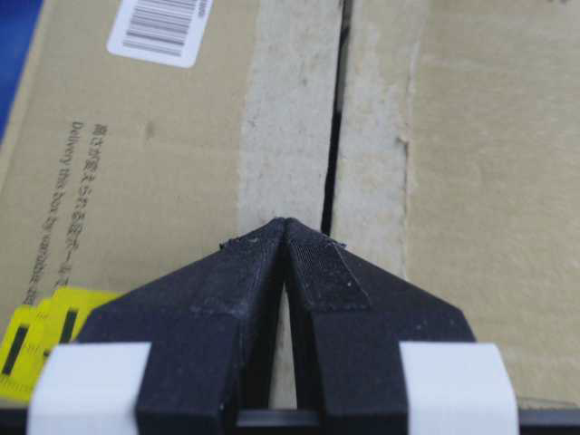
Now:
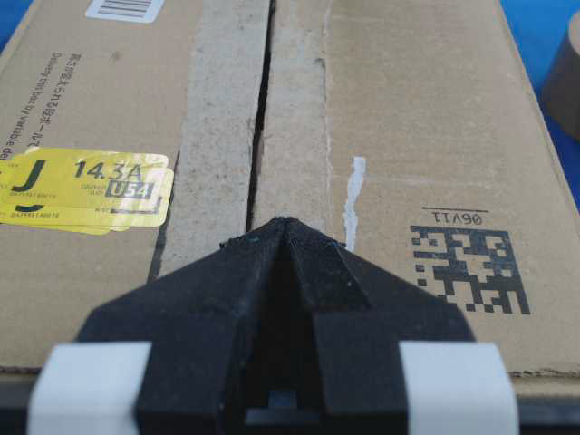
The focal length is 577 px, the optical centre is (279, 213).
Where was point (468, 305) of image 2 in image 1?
out of view
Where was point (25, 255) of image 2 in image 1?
out of view
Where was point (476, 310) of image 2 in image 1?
out of view
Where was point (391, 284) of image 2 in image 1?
on the gripper
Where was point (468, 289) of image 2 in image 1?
out of view
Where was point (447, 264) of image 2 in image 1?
out of view
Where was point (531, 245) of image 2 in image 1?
out of view
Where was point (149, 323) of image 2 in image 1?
on the gripper
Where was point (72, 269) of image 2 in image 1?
out of view
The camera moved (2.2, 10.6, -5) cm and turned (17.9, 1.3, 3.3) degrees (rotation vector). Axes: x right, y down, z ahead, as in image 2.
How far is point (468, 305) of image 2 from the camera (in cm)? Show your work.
Match in image 1: out of view, so can't triangulate
Estimated depth ≈ 16.2 cm
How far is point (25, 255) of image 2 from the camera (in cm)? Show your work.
Match in image 1: out of view, so can't triangulate
Estimated depth ≈ 16.6 cm
